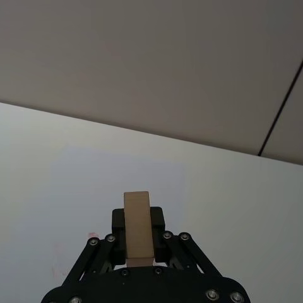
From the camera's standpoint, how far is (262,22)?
293 millimetres

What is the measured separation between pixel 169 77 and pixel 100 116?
0.152 m

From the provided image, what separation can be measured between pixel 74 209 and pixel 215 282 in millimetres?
258

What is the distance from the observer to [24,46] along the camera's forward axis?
39.6cm

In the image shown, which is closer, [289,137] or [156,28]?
[156,28]

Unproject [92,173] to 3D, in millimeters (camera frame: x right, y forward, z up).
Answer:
(-90, 370, -34)

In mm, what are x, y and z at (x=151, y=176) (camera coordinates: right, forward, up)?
(-1, 371, -37)

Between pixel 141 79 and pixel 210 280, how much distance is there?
1.057 ft

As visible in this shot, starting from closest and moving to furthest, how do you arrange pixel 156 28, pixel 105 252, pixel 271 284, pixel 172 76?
pixel 105 252 < pixel 271 284 < pixel 156 28 < pixel 172 76

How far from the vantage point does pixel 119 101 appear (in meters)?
0.420

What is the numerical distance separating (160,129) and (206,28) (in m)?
0.175

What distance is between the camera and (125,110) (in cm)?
42.9

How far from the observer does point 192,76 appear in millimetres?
358

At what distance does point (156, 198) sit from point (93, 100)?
20.9 centimetres

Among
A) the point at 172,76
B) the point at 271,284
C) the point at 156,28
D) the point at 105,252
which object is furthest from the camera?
the point at 172,76

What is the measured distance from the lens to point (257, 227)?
12.72 inches

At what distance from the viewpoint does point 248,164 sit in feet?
1.291

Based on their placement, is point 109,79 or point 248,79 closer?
point 248,79

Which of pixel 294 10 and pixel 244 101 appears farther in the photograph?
pixel 244 101

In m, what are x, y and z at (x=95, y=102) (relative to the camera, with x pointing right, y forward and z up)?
(-0.099, 0.434, 0.087)

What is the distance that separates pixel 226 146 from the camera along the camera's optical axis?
1.375 feet

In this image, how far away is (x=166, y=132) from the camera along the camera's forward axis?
43.5 centimetres

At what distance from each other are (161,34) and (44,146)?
0.833 ft
